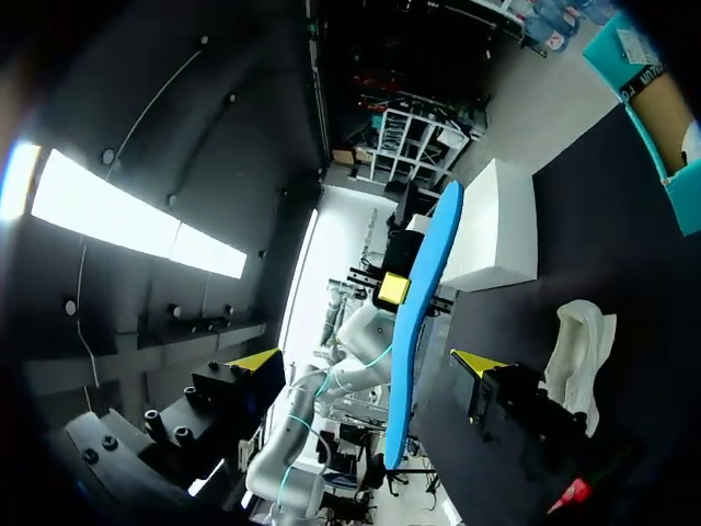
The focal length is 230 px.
Pixel <231, 305> has a depth from the camera of 3.7 m.
The z-distance from the camera to pixel <215, 206> is 2.6 m.
Between the insole seen at <406, 329> and pixel <185, 272>, the one closer to the camera is the insole seen at <406, 329>.
The depth at pixel <389, 164> is 4.7 m.
The depth at pixel <237, 308> is 3.9 m.
From where the picture was taken, pixel <292, 95> is about 3.0 m away.
